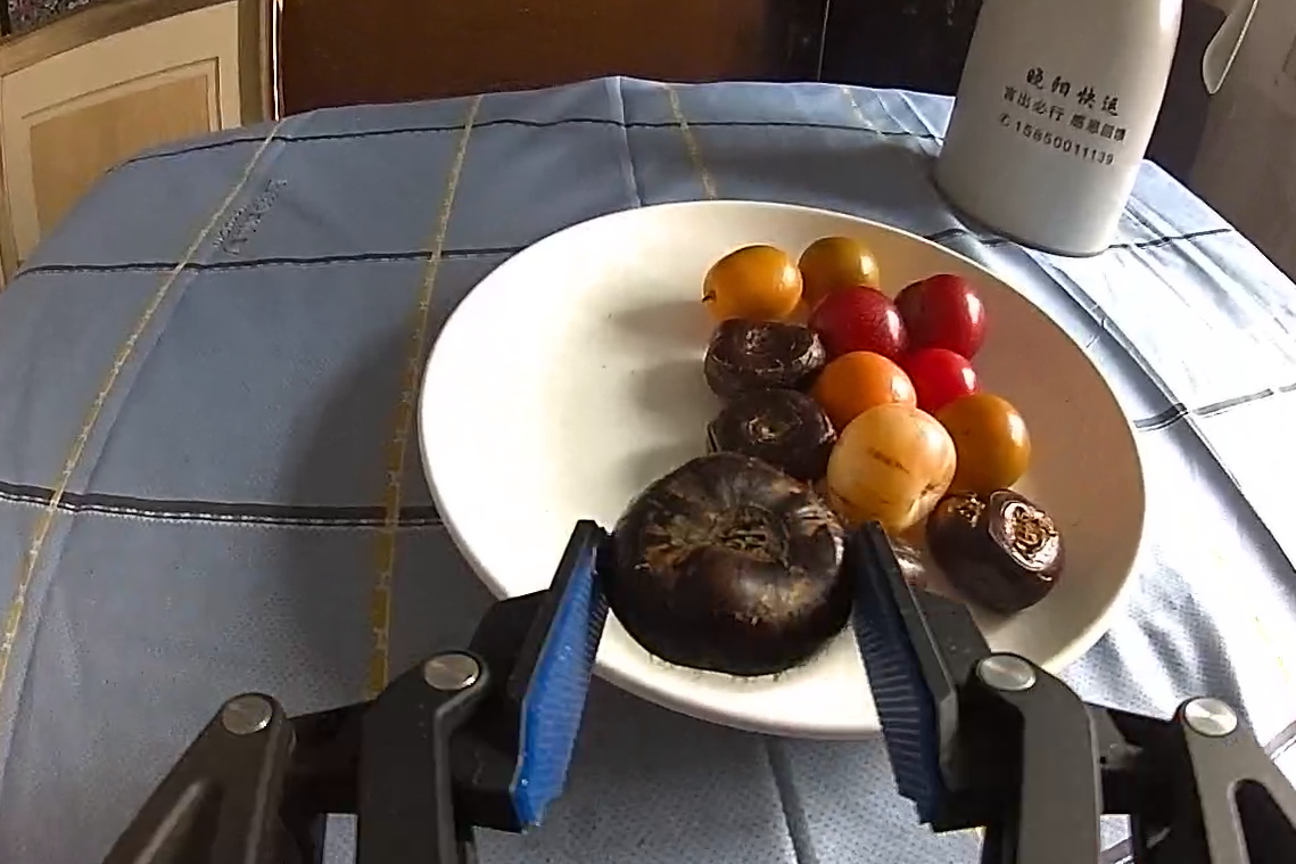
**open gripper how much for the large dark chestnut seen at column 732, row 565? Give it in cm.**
~3.8 cm

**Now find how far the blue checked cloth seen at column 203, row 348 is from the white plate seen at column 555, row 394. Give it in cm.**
~17.8 cm

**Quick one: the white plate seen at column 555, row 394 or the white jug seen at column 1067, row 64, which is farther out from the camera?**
the white jug

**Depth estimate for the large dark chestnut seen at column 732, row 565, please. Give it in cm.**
~10.4 cm

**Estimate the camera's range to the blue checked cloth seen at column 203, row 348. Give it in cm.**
~25.4 cm

